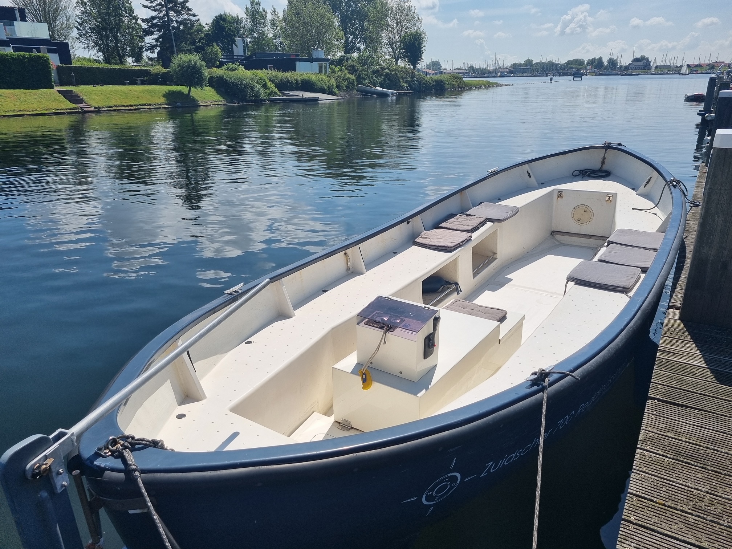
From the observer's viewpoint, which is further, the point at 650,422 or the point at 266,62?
the point at 266,62

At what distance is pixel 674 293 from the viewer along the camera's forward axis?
18.9 ft

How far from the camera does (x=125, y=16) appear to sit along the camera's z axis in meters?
62.5

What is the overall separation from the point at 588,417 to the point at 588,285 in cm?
155

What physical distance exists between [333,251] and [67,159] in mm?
21637

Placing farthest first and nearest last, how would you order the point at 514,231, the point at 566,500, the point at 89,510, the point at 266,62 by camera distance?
the point at 266,62, the point at 514,231, the point at 566,500, the point at 89,510

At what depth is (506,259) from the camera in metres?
8.99

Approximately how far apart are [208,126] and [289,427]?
35.1 m

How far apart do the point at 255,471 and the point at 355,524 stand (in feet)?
2.89

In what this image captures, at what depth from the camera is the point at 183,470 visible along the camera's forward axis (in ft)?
9.80

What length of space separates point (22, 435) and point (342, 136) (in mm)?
27940

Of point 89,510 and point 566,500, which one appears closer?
point 89,510

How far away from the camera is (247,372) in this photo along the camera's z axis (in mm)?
4641

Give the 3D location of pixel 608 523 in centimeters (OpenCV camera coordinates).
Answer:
(224, 230, 473)

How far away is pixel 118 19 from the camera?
6062cm

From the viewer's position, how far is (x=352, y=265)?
6.79 m

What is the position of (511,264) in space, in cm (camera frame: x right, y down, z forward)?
(258, -17, 908)

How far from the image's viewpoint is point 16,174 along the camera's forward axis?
20078mm

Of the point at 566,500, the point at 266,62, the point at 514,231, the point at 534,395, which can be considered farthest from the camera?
the point at 266,62

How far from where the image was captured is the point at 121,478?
297cm

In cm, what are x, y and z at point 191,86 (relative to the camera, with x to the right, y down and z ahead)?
(-1872, -2020, 5503)

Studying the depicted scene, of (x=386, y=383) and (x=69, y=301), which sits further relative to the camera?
(x=69, y=301)

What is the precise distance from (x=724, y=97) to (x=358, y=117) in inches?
1337
